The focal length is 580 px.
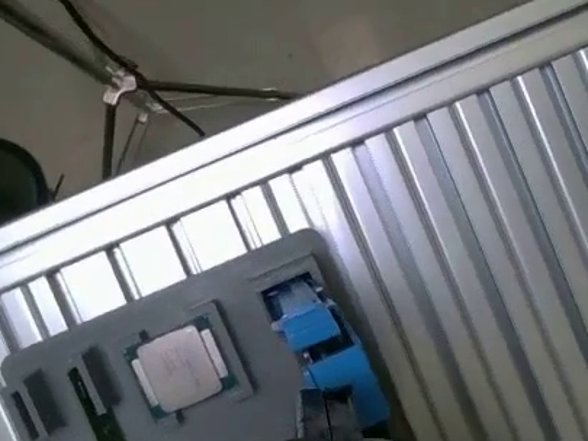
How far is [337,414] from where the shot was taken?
149mm

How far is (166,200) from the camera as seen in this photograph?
0.336 metres

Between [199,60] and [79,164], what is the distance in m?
0.318

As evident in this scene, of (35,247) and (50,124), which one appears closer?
(35,247)

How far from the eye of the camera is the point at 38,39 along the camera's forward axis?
3.727 feet

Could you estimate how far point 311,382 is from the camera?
0.614ft

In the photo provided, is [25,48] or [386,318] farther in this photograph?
[25,48]

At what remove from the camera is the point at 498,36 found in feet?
1.125

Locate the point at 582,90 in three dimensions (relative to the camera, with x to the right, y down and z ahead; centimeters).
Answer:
(17.3, -7.8, 35.0)

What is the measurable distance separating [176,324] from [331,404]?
183mm

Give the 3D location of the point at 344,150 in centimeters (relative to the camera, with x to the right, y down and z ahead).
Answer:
(3.0, -4.1, 34.3)

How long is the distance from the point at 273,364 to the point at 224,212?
9.3 centimetres

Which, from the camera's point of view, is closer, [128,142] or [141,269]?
[141,269]

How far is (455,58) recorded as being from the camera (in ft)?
1.129

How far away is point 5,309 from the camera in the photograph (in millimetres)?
335

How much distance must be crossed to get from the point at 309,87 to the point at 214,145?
0.853 m

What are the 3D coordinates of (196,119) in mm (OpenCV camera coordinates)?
(-189, -195, 1116)

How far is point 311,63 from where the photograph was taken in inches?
45.67

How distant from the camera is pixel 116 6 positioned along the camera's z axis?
1153 mm

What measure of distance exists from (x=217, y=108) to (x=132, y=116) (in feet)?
0.532

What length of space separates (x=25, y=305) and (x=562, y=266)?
32.1 cm
